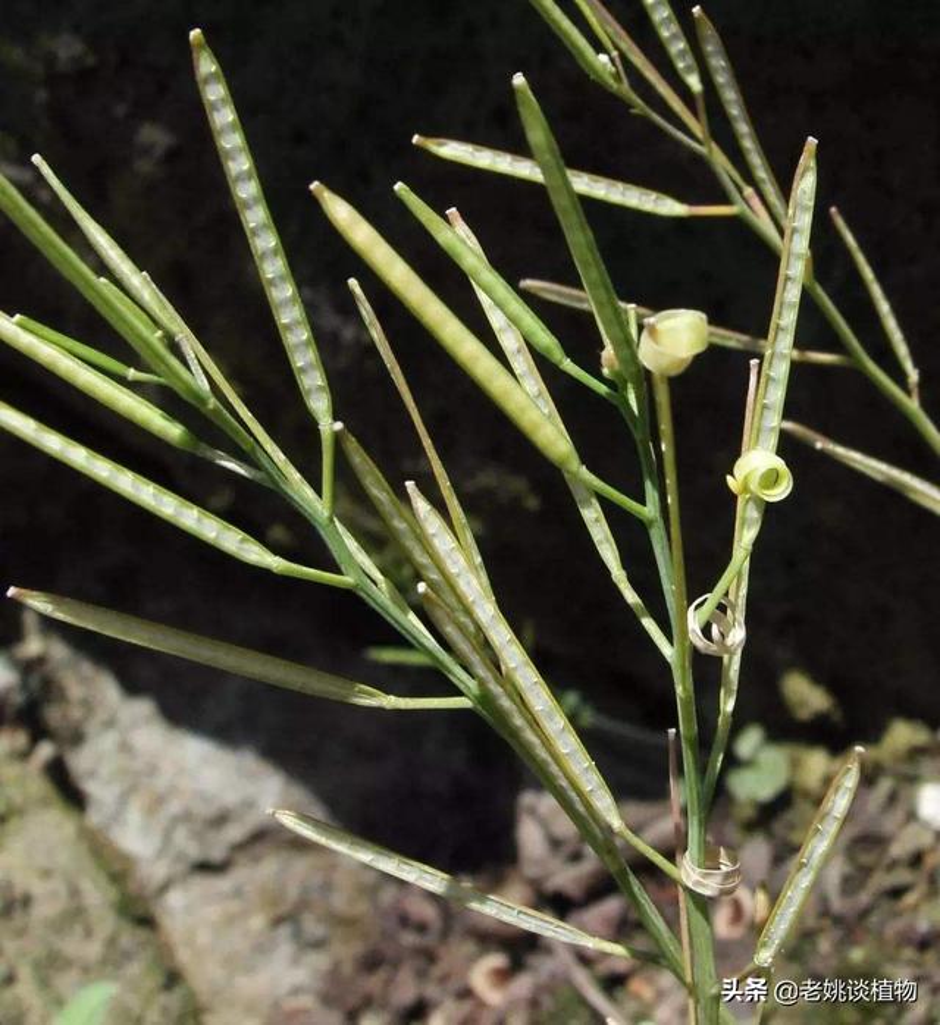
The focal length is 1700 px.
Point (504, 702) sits 9.1 centimeters from the camera.
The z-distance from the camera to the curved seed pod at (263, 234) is 8.8 centimeters.
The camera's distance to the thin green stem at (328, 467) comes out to 8.7 centimeters.
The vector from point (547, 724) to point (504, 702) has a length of 0.3 centimeters.
